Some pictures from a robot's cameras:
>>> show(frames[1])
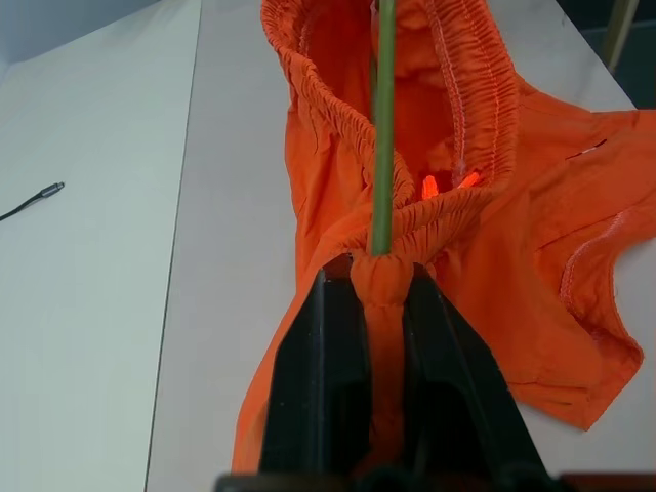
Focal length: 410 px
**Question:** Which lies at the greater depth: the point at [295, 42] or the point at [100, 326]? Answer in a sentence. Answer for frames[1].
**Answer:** The more distant is the point at [100, 326].

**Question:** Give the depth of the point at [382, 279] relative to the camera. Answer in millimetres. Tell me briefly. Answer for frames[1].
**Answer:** Close to 73 mm.

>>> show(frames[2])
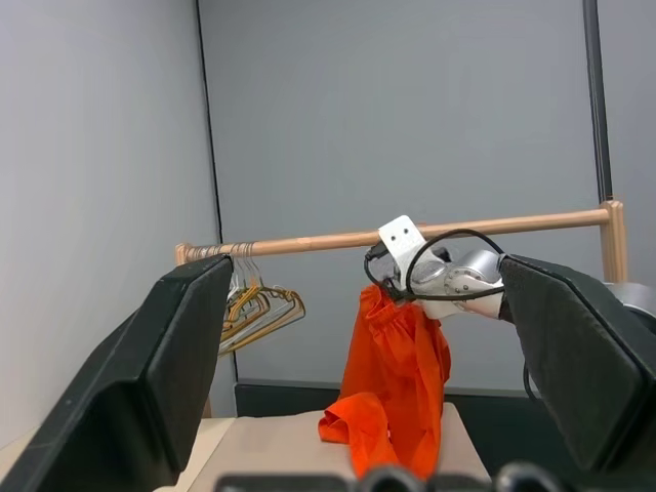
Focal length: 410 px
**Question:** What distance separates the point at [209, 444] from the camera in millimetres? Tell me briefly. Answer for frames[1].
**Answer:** 269 mm from the camera.

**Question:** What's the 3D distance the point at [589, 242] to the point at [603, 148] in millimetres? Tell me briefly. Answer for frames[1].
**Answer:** Around 61 mm.

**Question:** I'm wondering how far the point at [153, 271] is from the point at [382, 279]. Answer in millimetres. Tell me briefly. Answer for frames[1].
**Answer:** About 333 mm apart.

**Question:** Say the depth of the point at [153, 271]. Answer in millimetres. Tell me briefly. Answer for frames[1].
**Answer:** Looks like 361 mm.

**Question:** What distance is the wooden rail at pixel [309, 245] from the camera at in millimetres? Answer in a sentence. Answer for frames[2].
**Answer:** Its depth is about 738 mm.

